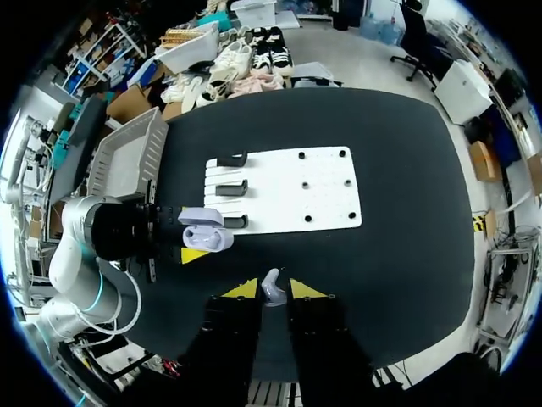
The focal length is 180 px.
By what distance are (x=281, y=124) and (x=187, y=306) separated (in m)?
0.453

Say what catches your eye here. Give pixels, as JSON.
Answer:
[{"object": "small pale earbud", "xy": [272, 282]}]

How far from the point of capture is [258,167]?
33.8 cm

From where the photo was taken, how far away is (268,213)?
1.059ft

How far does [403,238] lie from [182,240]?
0.377m

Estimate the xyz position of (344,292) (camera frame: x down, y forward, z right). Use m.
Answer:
(0.147, 0.291, 0.129)

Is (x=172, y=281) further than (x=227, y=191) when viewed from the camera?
Yes

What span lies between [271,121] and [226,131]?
0.106m

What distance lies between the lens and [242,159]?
1.052 ft

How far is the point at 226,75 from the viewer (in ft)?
1.951

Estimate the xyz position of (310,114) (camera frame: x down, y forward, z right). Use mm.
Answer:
(-219, 351, 80)

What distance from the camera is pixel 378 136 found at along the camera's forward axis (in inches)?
12.73

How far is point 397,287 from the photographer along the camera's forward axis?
275 mm

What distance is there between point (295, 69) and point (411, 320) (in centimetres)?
187.5

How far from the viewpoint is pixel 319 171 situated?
12.66 inches

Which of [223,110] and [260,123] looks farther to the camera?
[223,110]

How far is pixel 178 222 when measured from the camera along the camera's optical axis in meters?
0.182

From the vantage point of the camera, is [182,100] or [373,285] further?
[182,100]
